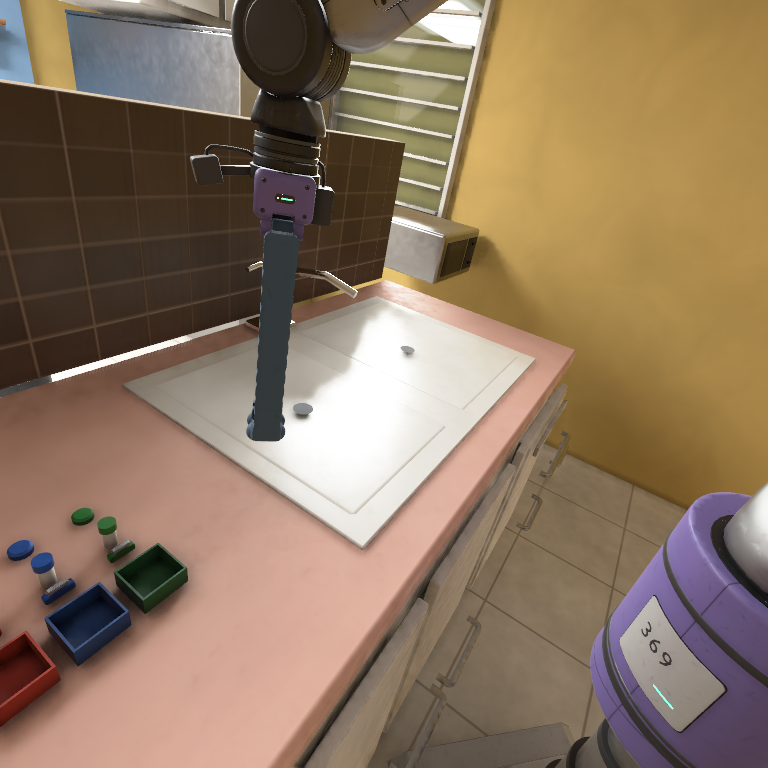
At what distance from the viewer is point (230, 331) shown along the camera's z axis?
1435 millimetres

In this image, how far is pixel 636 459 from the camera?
2643 millimetres

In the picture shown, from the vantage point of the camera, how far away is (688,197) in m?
2.099

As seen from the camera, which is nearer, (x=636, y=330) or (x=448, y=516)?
(x=448, y=516)

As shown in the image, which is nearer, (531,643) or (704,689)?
(704,689)

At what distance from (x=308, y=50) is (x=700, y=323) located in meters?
2.505

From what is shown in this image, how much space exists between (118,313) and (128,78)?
244.8cm

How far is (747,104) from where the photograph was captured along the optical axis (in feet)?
6.196

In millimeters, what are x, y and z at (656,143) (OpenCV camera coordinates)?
(1281, -1131, 2094)

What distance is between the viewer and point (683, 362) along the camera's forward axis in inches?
92.18

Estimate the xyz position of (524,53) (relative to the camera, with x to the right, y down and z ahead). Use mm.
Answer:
(711, -1671, 2252)

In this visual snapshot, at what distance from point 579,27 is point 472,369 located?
1.856 meters

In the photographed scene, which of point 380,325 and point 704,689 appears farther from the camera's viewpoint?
point 380,325

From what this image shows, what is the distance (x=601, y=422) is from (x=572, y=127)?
1626 mm

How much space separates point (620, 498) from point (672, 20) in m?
2.326

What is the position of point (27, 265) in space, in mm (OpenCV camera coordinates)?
(-754, -251, 942)

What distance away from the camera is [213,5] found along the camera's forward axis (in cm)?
247.0

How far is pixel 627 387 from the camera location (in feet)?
8.310

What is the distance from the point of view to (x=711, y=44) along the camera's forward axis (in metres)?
1.885

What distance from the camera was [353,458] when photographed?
0.990m

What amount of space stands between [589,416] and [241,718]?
2.593 m

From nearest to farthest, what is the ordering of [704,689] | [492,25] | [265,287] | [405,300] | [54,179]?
1. [265,287]
2. [704,689]
3. [54,179]
4. [405,300]
5. [492,25]

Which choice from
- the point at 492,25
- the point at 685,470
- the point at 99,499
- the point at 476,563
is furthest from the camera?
the point at 685,470
